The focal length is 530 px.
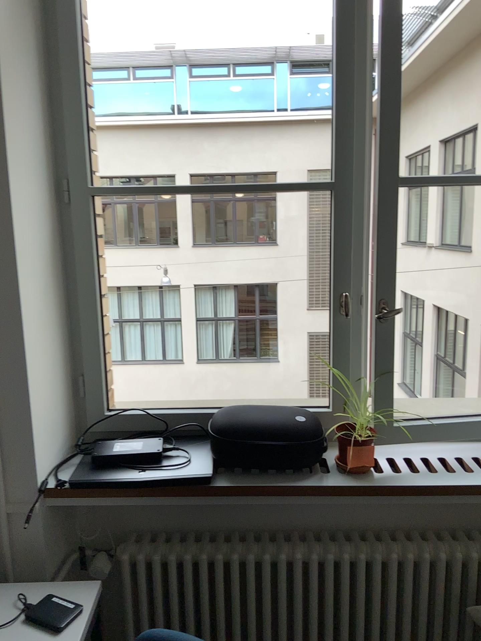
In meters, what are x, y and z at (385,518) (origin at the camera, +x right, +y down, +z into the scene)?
(0.45, 0.64, 1.66)

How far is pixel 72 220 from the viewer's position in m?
1.61

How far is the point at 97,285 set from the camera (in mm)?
1649

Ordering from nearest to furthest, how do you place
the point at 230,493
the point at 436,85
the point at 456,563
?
1. the point at 230,493
2. the point at 456,563
3. the point at 436,85

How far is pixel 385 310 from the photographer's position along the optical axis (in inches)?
59.3

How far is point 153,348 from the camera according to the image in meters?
4.13

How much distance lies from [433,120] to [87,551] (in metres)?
3.34

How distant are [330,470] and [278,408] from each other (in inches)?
9.0

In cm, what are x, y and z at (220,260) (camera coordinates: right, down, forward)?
(-13, -35, 352)

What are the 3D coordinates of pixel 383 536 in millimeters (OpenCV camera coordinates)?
(448, 694, 1662)

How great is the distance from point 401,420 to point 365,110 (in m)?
0.95

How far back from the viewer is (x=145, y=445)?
61.9 inches

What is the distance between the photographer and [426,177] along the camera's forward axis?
2691 millimetres

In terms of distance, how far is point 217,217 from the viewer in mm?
3762

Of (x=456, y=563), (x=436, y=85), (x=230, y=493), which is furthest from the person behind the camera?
(x=436, y=85)

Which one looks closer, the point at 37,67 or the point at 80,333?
the point at 37,67

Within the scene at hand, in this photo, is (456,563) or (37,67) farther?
(456,563)

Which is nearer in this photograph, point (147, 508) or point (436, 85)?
point (147, 508)

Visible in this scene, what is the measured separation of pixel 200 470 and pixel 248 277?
2.16 meters

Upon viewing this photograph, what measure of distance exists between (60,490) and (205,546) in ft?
1.52

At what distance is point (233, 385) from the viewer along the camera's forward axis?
3.81m

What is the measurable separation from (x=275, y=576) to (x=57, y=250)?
1.21 meters

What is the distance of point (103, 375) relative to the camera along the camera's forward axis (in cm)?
172
